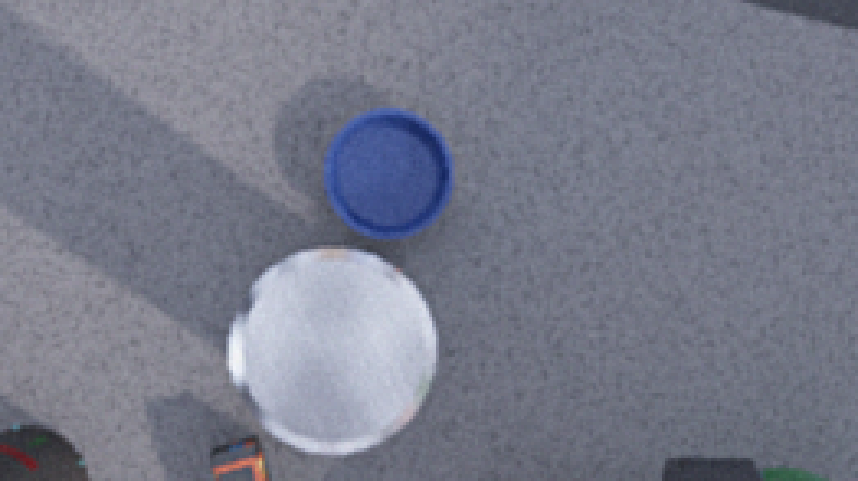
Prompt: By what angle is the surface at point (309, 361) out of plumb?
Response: 90 deg

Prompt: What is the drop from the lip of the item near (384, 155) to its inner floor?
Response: 0.011 m

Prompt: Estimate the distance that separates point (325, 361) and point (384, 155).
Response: 0.146 m

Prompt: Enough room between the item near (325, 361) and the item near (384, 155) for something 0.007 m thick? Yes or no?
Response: yes

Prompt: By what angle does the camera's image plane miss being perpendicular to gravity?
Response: 6 deg

